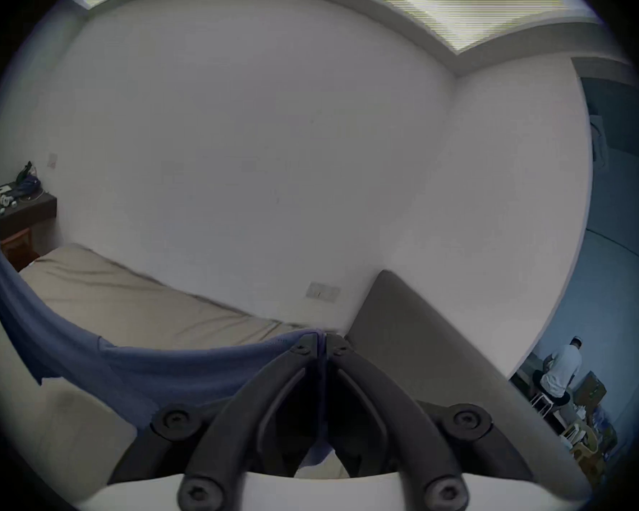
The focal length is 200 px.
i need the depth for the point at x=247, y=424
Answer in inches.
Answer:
The range from the camera to the point at x=247, y=424 is 1.8 inches.
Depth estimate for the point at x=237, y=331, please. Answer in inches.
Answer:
The range from the camera to the point at x=237, y=331 is 35.1 inches.
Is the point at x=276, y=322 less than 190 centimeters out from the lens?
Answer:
yes
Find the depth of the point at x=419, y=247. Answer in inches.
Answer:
From the lens, the point at x=419, y=247 is about 35.7 inches away.
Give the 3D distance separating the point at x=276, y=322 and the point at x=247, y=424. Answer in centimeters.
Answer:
The actual distance between the point at x=276, y=322 and the point at x=247, y=424 is close to 111.7 centimeters.
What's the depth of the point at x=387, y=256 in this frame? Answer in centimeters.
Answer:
The point at x=387, y=256 appears at a camera distance of 108.2 centimeters.
